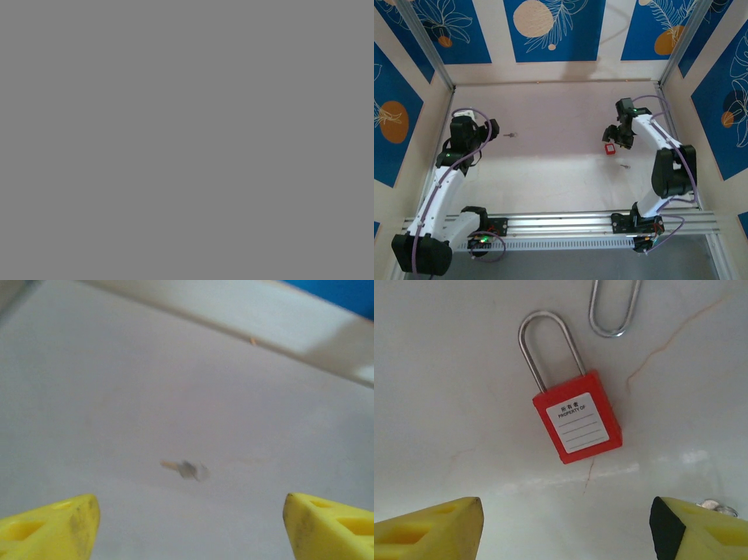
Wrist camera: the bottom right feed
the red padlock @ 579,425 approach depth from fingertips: 62 millimeters
